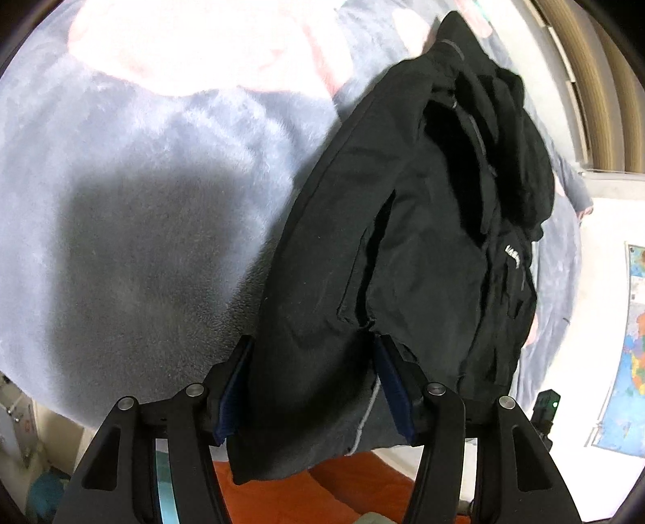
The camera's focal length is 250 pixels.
The surface at <274, 368> has a depth from the camera of 0.09 m.
The surface at <421, 177> has a depth from the camera of 0.16 m.
The surface at <496, 303> has a depth from the camera of 0.25 m.
The surface at <379, 164> has a depth from the camera of 0.12 m.
